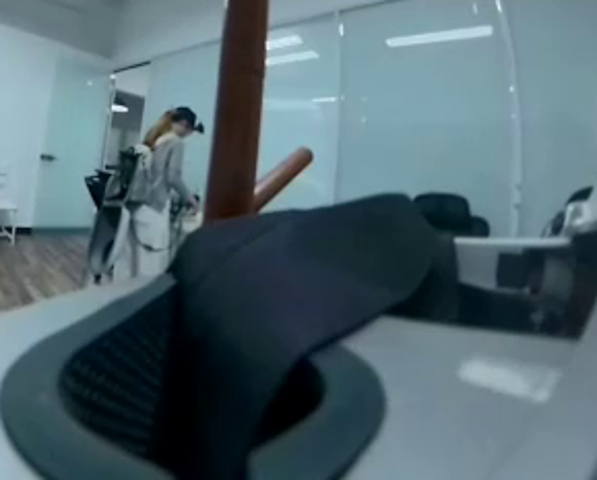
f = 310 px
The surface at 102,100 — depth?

About 3.54 meters

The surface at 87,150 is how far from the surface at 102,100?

About 0.80 meters

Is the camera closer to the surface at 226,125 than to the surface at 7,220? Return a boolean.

True

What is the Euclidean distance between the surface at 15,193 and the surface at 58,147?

About 0.86 meters

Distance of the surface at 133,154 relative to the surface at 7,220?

About 2.72 meters

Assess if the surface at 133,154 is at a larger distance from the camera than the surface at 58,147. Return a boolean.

False

